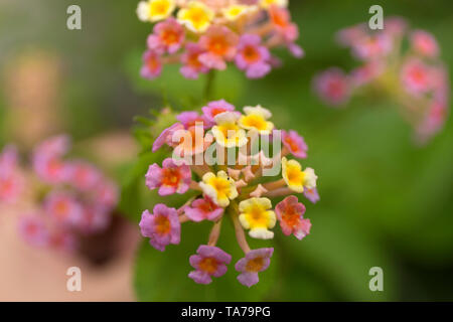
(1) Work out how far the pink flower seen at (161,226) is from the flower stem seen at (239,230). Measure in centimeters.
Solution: 1.5 centimeters
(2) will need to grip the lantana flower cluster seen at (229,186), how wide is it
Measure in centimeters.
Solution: 3.2 centimeters
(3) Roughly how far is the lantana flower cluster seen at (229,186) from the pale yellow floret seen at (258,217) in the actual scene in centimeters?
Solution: 0.8 centimeters
